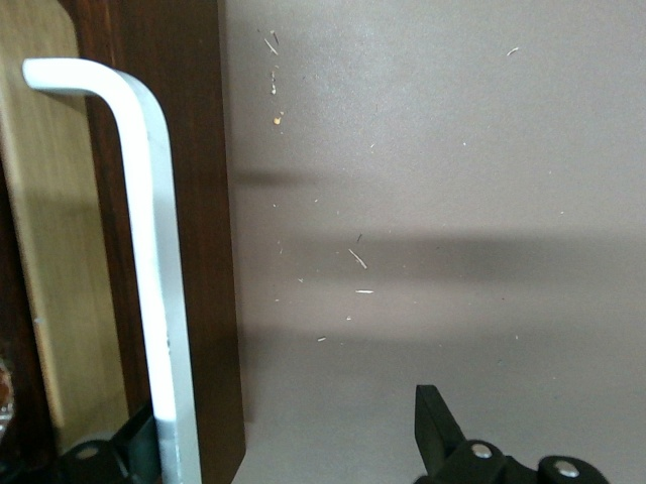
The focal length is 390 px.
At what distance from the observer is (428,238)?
25.3 cm

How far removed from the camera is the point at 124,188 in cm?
14.2

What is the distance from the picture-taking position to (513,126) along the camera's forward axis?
0.229 m

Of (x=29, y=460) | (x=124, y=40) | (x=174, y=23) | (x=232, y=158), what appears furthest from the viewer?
(x=232, y=158)

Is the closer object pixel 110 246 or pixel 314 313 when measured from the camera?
pixel 110 246

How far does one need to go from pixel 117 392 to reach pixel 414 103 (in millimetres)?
214

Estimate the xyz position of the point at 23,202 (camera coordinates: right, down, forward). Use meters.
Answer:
(-0.087, -0.013, 0.111)

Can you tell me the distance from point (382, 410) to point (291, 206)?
6.41 inches

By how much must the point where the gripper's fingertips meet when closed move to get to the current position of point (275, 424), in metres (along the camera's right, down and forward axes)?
(-0.030, 0.077, 0.140)

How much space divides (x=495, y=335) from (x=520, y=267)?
0.159 ft

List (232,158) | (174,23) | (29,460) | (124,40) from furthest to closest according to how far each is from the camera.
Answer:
1. (232,158)
2. (174,23)
3. (124,40)
4. (29,460)

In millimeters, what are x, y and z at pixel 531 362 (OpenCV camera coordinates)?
(137, 77, 259)

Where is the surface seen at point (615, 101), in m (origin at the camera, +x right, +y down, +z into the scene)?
(0.162, -0.081, 0.217)

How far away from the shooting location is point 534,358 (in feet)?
0.846

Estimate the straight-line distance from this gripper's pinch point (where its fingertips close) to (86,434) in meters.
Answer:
0.079

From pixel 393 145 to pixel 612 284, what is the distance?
160 millimetres

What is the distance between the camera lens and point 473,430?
0.277 metres

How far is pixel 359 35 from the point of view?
233 mm

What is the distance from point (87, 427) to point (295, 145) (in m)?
0.187

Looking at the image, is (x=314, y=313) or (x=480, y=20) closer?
(x=480, y=20)

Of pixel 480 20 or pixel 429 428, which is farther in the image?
pixel 480 20

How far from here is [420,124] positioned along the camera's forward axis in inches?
9.38

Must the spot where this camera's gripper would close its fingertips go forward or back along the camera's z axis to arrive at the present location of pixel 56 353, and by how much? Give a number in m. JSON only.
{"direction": "back", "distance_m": 0.042}

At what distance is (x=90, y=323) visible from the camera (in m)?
0.135

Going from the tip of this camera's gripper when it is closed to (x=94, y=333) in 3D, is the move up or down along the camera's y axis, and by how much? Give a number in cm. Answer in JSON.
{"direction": "up", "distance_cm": 3.2}

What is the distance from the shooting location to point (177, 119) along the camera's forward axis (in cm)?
18.4

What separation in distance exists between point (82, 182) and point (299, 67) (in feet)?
0.515
